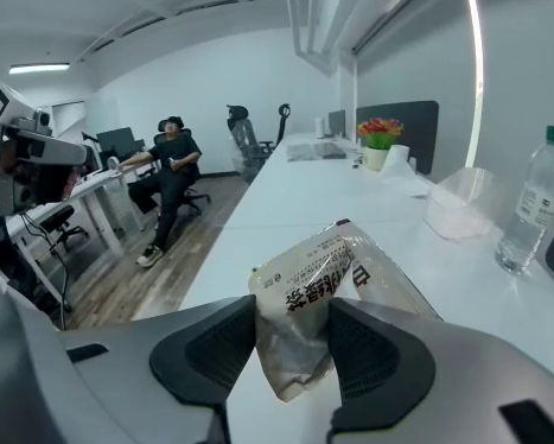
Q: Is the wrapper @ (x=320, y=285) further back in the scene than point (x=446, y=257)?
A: no
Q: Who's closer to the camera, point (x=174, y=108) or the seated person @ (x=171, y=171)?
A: seated person @ (x=171, y=171)
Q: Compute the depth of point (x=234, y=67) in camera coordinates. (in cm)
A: 237.2
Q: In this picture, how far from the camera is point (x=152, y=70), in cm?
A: 239.8
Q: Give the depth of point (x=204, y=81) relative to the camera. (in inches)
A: 98.9
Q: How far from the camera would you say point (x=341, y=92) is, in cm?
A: 179.2
